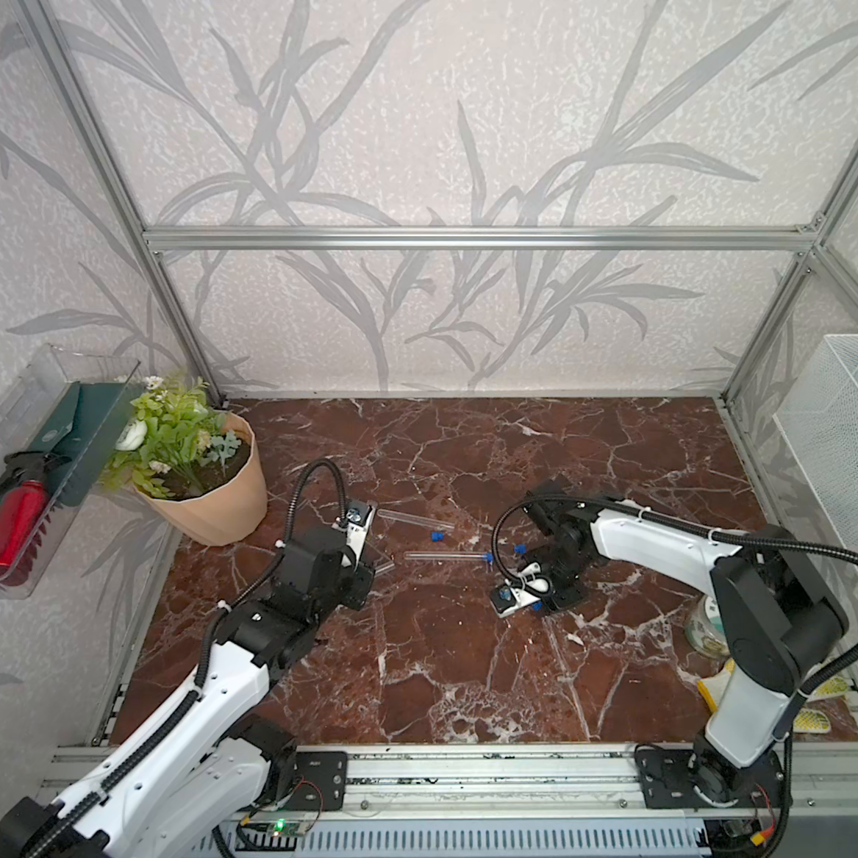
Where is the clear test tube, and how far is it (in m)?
(423, 556), 0.972 m
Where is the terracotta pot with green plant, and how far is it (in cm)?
(199, 469), 95.3 cm
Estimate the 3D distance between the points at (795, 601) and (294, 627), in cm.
49.7
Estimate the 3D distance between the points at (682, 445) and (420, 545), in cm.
59.1
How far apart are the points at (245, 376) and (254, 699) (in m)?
0.847
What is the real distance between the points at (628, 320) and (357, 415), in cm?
61.4
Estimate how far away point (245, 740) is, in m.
0.648
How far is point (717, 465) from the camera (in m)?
1.109
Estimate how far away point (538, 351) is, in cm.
119.3
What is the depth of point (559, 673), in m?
0.850
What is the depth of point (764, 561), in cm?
53.8
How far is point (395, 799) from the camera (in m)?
0.739
